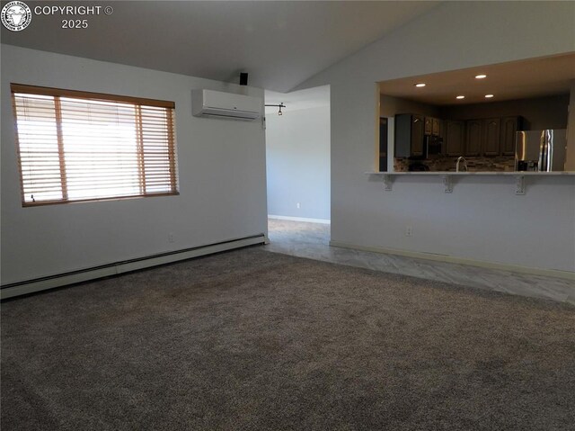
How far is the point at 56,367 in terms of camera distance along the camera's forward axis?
247cm

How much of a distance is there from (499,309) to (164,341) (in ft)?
8.68

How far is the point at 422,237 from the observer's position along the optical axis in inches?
203

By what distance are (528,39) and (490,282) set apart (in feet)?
8.08

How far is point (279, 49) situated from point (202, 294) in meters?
3.04

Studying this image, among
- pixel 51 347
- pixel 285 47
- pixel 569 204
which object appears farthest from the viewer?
pixel 285 47

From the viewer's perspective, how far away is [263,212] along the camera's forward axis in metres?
6.22

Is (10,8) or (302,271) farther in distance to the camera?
(302,271)

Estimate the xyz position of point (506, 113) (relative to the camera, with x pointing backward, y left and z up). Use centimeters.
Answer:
(-748, -408, 189)

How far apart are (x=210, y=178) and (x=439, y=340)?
3.66m

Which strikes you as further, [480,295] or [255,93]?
[255,93]

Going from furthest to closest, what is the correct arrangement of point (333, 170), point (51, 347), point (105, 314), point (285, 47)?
point (333, 170) → point (285, 47) → point (105, 314) → point (51, 347)

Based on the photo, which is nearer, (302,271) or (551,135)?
(302,271)

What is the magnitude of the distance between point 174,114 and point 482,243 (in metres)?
4.01

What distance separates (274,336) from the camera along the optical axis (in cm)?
284

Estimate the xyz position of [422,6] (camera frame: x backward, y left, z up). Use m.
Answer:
(-4.55, -1.53, 2.36)

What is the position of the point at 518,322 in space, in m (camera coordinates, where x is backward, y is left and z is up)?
(-3.01, -1.74, -0.80)

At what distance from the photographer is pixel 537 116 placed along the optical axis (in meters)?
7.14

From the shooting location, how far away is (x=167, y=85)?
486 cm

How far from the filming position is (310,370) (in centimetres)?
237

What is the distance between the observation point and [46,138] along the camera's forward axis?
3.93 meters

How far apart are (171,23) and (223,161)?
2.04 m

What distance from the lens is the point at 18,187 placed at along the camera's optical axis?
3.70 meters
